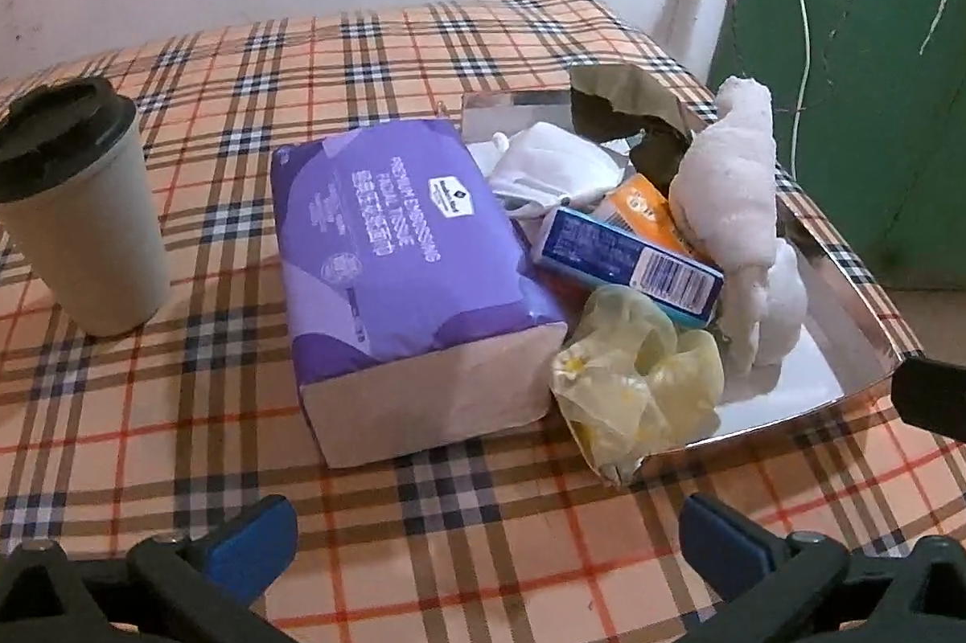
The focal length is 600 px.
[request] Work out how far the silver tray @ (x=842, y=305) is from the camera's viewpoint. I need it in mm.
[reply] 311
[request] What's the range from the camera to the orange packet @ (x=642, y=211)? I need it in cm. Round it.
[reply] 28
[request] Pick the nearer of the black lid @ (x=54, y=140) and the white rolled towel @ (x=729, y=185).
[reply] black lid
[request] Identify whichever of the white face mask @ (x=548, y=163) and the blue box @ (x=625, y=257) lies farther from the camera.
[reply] white face mask
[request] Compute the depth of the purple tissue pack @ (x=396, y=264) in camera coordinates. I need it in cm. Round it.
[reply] 21
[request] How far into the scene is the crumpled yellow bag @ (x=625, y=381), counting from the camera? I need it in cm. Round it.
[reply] 21
